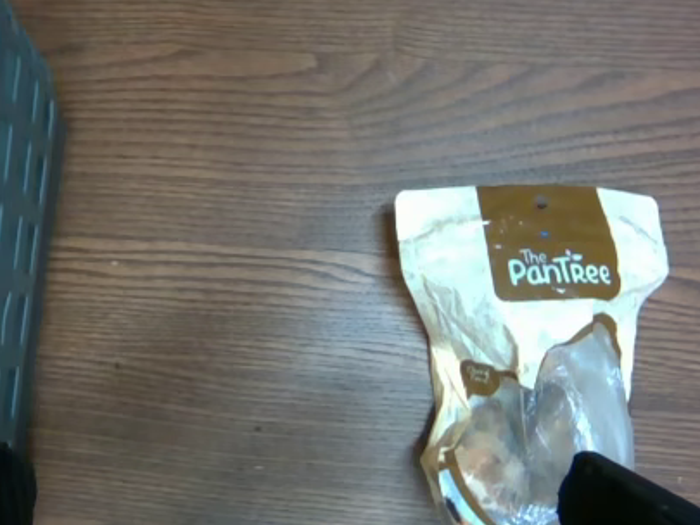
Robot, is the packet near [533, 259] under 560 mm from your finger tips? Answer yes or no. yes
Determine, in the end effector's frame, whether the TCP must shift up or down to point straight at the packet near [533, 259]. down
